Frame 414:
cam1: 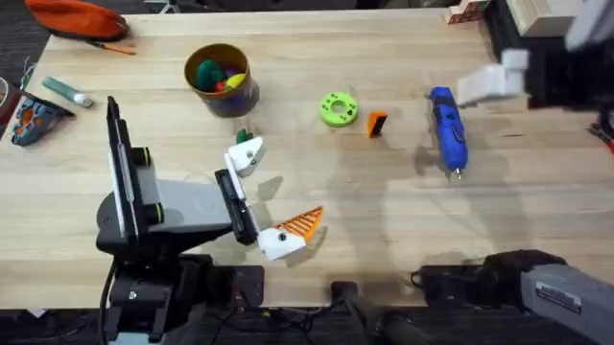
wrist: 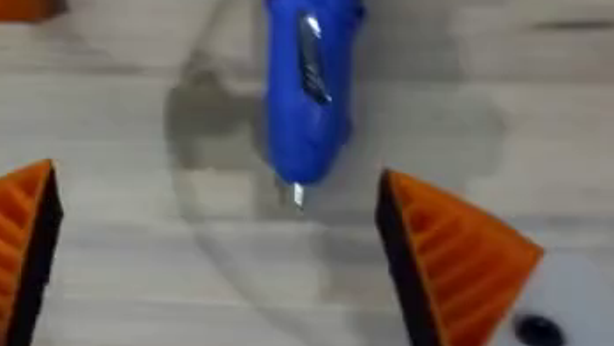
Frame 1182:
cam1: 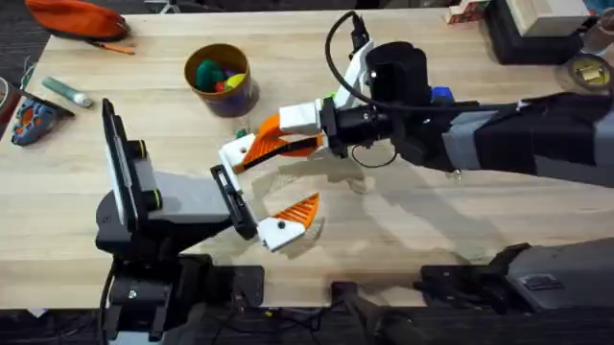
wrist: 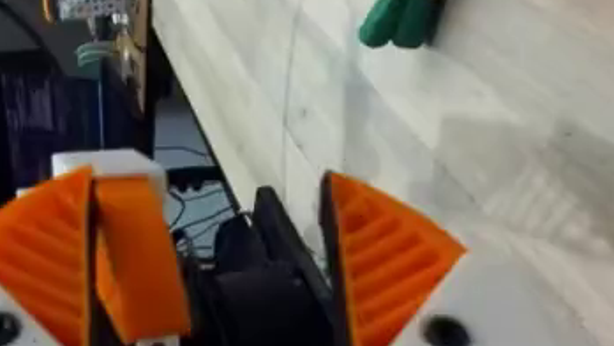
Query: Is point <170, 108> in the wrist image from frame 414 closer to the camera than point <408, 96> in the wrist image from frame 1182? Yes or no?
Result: No
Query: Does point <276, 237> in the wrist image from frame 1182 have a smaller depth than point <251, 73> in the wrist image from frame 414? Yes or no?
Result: No
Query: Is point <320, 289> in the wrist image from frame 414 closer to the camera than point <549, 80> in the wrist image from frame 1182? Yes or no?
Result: No
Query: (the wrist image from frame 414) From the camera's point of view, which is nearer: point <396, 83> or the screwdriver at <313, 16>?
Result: The screwdriver at <313, 16>
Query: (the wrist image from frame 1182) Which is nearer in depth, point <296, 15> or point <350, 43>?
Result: Point <350, 43>
